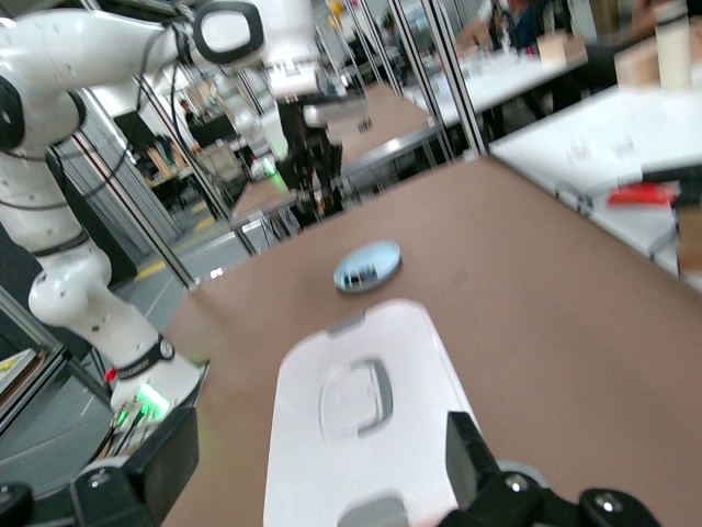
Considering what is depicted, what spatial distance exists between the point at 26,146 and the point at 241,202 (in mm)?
1737

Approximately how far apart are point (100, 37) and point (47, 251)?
0.411 m

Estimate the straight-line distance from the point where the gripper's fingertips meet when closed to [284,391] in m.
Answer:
0.447

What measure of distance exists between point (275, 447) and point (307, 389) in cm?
8.7

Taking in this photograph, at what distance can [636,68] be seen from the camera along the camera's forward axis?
1.280 meters

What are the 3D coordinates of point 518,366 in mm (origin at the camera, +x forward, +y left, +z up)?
(642, -250, -153)

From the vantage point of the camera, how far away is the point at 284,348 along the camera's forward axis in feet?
3.155

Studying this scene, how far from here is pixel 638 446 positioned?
47.7cm

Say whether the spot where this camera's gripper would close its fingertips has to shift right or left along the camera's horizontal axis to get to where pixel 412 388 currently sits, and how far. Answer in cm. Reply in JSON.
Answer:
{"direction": "right", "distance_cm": 7.9}

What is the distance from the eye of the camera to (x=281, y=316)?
1.090m

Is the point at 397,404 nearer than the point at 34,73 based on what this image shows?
Yes

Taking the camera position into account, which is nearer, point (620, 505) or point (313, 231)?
point (620, 505)

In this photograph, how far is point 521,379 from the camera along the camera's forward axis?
62.0 cm

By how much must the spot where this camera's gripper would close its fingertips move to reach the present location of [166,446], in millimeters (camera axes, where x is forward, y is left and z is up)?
(-40, 45, 6)

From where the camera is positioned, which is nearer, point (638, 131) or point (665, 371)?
point (665, 371)

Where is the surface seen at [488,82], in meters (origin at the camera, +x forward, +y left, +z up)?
(2.285, -0.730, 0.987)

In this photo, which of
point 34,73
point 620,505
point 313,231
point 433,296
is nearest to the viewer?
point 620,505

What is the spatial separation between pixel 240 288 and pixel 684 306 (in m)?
1.138

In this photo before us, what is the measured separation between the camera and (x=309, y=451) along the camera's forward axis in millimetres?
479

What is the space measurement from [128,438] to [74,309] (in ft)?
1.019

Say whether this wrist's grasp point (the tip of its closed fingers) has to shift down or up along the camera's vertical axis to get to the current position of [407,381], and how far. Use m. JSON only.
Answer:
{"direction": "down", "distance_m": 0.078}

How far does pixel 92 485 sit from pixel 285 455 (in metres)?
0.423

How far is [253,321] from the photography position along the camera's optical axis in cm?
114.0

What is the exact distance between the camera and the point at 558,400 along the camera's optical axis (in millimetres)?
566

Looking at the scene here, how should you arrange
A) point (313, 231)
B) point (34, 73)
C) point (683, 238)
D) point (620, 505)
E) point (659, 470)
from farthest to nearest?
point (313, 231), point (683, 238), point (34, 73), point (659, 470), point (620, 505)

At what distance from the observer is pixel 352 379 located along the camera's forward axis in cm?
54.8

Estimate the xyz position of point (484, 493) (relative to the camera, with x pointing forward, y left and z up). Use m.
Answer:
(0.101, -0.031, -0.055)
